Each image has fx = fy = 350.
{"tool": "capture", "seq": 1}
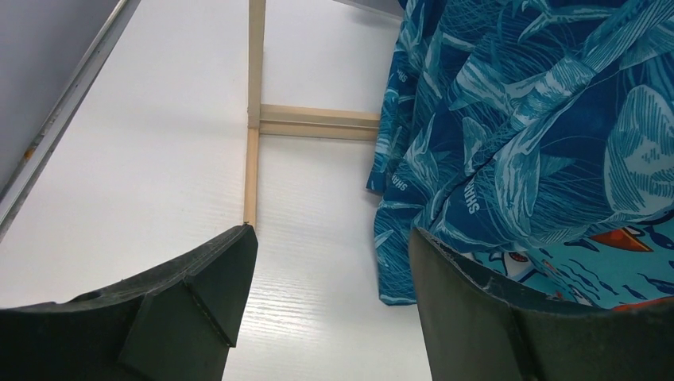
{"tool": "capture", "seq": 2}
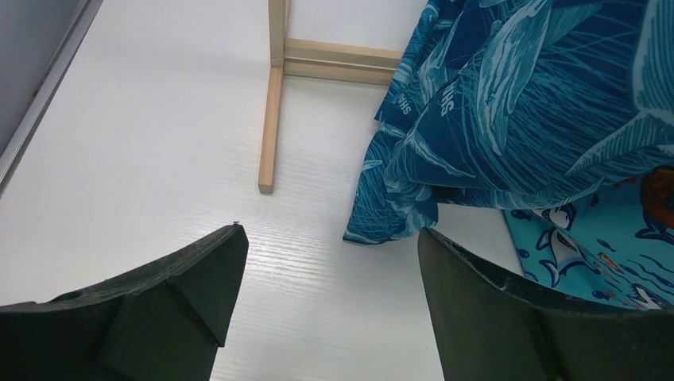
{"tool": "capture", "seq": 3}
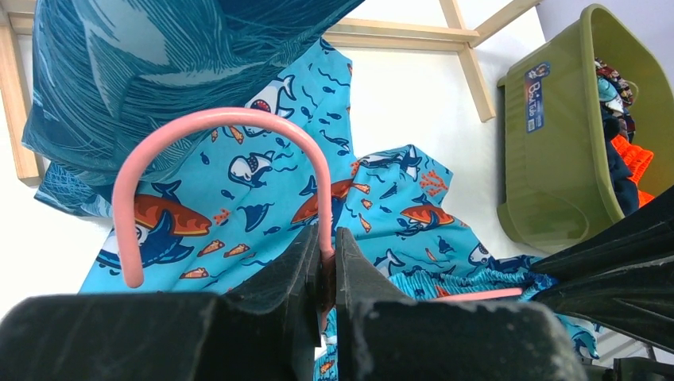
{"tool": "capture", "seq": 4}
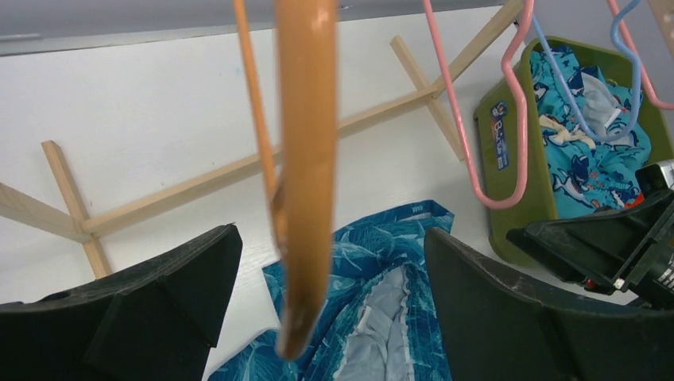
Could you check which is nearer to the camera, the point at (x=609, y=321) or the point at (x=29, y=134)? The point at (x=609, y=321)
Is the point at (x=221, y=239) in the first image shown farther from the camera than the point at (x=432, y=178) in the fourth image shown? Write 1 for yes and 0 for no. 0
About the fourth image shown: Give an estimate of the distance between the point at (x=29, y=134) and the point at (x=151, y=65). 19.1 centimetres
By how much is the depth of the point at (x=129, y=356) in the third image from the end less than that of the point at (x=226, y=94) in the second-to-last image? 4.6 centimetres
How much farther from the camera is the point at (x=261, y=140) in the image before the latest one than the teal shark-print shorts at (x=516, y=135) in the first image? 18.7 centimetres
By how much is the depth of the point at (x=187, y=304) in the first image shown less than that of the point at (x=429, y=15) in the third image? 50.0 centimetres
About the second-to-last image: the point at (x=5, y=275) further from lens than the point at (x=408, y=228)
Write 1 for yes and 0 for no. 0
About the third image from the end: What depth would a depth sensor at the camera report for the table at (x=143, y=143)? 31.5 centimetres
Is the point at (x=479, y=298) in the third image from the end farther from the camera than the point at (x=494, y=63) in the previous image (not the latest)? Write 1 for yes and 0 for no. 0
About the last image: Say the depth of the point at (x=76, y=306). 6.2 centimetres
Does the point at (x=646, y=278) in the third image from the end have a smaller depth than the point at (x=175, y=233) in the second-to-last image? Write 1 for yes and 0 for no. 1
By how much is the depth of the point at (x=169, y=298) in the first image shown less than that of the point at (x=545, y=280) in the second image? 24.8 centimetres
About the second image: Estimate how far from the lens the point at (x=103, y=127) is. 31.3 centimetres
